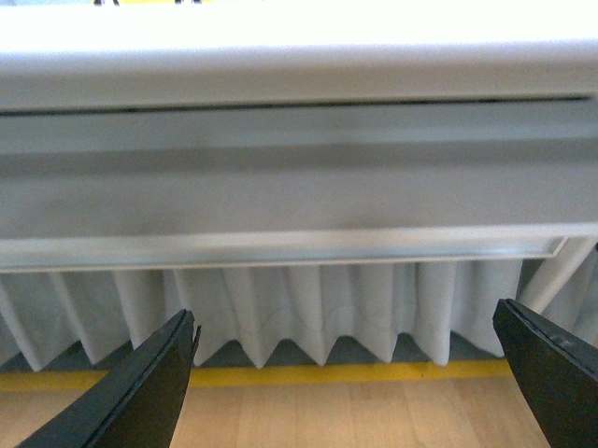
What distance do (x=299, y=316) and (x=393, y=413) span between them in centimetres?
26.6

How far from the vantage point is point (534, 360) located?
0.276 ft

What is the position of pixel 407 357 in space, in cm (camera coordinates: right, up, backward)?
(23.8, -28.5, -81.3)

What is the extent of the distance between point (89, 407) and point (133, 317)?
28.81 inches

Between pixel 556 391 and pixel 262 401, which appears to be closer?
pixel 556 391

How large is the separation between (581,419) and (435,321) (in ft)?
2.311

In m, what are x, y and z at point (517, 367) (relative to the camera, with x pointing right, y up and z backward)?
(0.054, -0.034, -0.091)

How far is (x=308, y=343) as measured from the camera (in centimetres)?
70.5

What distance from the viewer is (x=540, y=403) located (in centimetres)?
8.4

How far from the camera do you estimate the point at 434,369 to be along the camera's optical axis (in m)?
0.790

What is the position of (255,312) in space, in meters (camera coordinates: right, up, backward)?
(-0.088, -0.169, -0.751)

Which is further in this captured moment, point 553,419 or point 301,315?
point 301,315

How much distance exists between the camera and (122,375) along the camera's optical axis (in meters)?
0.074

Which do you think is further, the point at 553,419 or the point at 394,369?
the point at 394,369

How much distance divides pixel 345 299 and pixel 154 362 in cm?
72.0

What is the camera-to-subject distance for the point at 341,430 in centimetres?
70.8

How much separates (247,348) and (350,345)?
9.86 inches

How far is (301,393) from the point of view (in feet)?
2.518

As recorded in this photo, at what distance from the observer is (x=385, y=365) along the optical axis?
0.806m

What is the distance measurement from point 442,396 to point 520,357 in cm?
76.7

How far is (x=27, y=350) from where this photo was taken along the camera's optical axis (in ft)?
2.244
